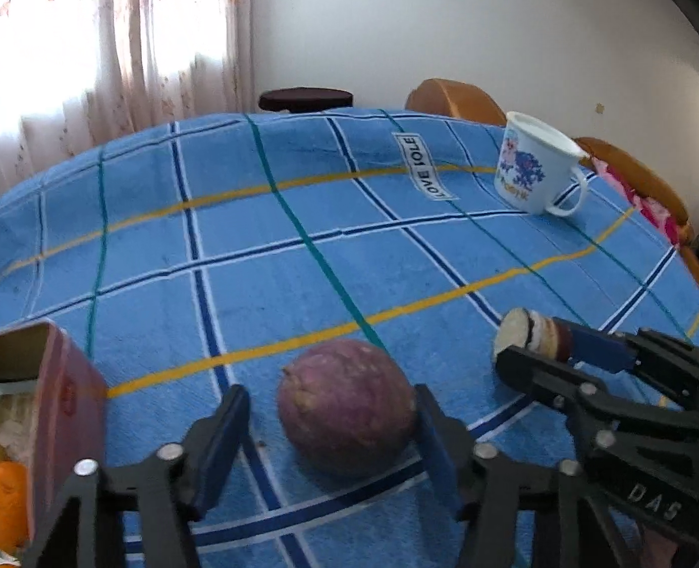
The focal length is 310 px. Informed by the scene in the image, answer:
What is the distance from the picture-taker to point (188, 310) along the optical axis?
155 millimetres

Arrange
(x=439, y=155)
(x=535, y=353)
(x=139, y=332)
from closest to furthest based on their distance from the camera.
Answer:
(x=535, y=353)
(x=139, y=332)
(x=439, y=155)

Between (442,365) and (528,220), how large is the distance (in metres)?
0.231

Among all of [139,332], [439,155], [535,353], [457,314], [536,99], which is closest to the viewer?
[535,353]

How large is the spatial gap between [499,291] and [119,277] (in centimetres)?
25.8

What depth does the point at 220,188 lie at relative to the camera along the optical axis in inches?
9.39

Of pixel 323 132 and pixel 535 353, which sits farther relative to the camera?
pixel 323 132

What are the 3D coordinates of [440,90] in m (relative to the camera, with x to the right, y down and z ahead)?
(0.408, -0.854, 1.123)

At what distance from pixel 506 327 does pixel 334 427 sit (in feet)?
0.325

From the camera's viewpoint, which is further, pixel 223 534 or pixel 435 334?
pixel 435 334

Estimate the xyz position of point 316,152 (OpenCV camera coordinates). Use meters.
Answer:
(-0.029, -0.122, 0.268)

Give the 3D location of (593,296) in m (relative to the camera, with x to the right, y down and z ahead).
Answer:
(0.211, 0.004, 0.205)

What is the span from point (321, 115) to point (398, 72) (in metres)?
2.155

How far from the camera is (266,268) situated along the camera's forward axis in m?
0.185

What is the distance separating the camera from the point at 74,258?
0.581 feet

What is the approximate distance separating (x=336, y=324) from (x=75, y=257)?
0.221 metres

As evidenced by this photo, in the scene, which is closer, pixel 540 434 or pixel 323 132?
pixel 540 434

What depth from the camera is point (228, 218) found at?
0.728 ft

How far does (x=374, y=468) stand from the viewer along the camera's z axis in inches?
3.49

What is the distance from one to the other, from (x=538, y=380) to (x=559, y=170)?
0.265 m

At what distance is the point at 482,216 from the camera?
10.73 inches

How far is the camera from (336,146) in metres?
0.273

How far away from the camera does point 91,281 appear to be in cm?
16.4
